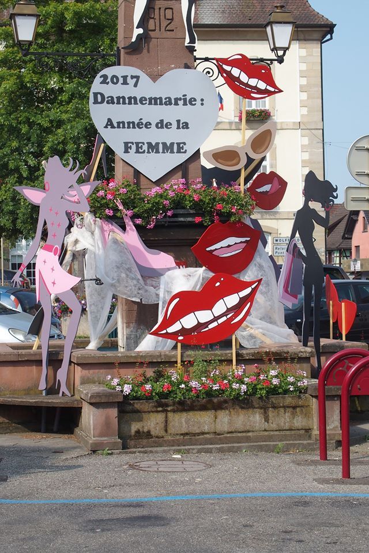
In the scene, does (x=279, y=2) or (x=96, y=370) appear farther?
(x=279, y=2)

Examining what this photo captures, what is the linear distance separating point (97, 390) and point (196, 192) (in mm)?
3002

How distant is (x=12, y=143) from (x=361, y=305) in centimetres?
1408

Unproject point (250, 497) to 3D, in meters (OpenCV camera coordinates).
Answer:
(0.51, 1.72, 6.93)

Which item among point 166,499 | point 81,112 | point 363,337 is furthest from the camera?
point 81,112

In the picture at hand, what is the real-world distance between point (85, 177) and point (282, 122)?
96.8 ft

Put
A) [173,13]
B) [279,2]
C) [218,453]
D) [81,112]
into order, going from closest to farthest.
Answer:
1. [218,453]
2. [173,13]
3. [81,112]
4. [279,2]

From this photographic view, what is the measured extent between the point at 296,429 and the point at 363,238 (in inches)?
2242

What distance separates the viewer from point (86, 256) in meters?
10.8

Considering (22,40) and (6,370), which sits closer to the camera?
(6,370)

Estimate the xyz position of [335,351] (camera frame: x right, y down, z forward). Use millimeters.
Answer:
(1778, 884, 10477)

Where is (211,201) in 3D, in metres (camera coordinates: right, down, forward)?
(0.32, -0.90, 10.62)

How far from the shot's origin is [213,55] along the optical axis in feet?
132

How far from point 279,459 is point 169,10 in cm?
596

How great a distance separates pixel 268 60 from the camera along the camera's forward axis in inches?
509

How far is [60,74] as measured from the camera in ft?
93.1

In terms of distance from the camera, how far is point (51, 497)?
6965 mm

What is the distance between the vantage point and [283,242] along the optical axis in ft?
113

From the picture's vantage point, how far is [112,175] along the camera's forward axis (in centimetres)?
2972

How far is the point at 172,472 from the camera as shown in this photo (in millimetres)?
7969

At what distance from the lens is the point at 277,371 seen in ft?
30.9

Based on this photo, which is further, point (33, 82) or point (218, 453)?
point (33, 82)

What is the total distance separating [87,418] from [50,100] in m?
21.5
